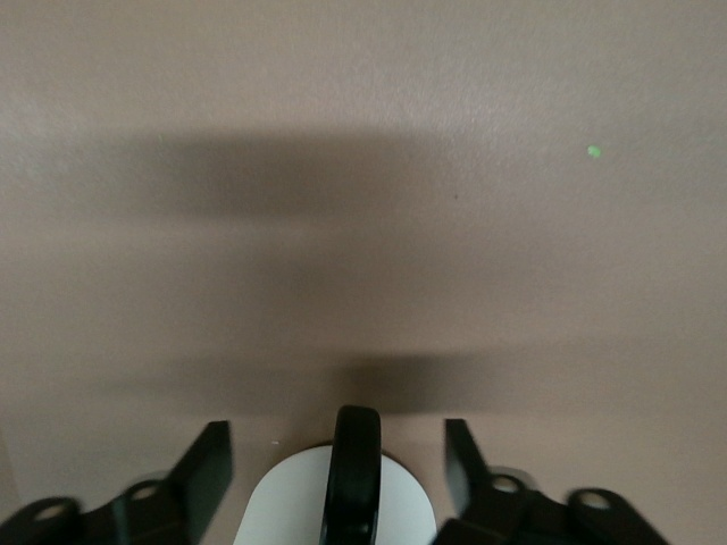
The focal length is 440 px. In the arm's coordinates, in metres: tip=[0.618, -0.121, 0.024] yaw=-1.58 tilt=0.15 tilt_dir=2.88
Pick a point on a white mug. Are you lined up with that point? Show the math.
White mug: at (280, 505)
Spot straight below the gripper: (337, 434)
Offset right in the picture ≈ -0.025 m
Offset up in the picture ≈ -0.036 m
Picture right, in the arm's axes = (cos(yaw), sin(yaw)) = (cos(-1.58), sin(-1.58)) = (-0.009, -1.000)
Picture up, in the arm's axes = (-sin(yaw), cos(yaw)) = (1.000, -0.009)
Move = offset right * picture right + offset up * picture up = -0.025 * (-0.009, -1.000) + (-0.036) * (1.000, -0.009) = (-0.036, 0.025) m
Goal = tip + move = (0.618, -0.121) + (-0.036, 0.025) = (0.582, -0.096) m
Length of the move = sqrt((-0.036)^2 + 0.025^2) = 0.044 m
Lined up (within 0.02 m)? 0.044 >= 0.02, so no
